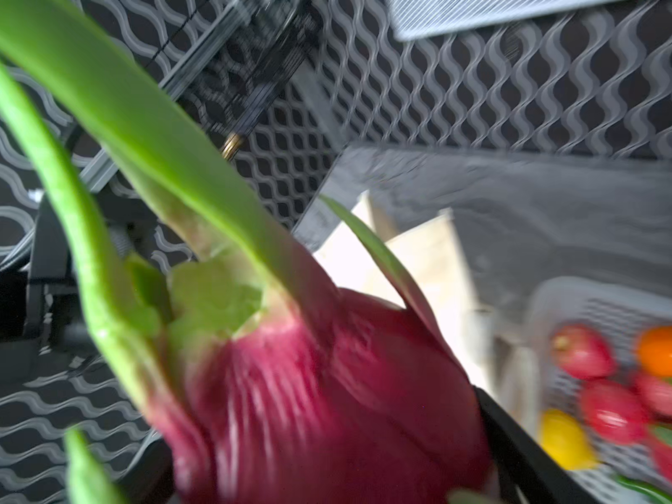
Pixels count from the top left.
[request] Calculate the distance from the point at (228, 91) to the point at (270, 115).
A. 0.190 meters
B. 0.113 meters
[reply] B
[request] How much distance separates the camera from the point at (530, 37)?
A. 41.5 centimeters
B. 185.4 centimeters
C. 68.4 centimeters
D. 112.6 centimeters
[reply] A
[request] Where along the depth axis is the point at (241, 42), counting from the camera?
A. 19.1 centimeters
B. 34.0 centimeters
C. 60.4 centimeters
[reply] C
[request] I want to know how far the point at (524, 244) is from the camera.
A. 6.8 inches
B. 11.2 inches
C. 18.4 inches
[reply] C
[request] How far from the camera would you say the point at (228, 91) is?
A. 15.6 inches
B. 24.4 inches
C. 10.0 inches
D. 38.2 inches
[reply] B
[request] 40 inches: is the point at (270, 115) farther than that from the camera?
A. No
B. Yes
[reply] A
